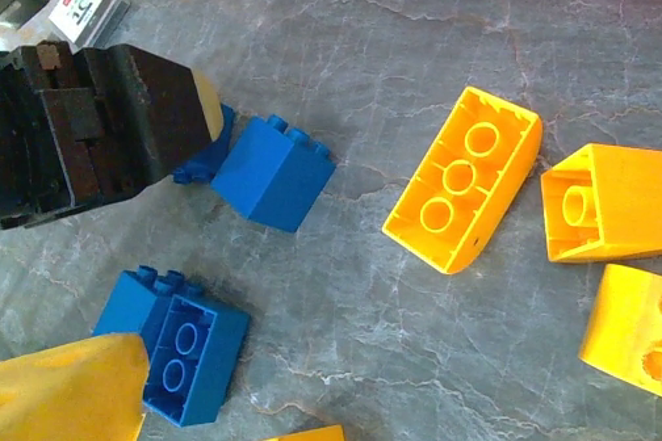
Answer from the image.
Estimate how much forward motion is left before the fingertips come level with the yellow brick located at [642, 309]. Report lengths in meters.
0.045 m from the fingertips.
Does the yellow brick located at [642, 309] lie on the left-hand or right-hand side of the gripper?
Right, I think.
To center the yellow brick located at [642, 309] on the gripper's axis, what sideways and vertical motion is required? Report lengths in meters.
You'd move 0.068 m to the right and 0.029 m down.
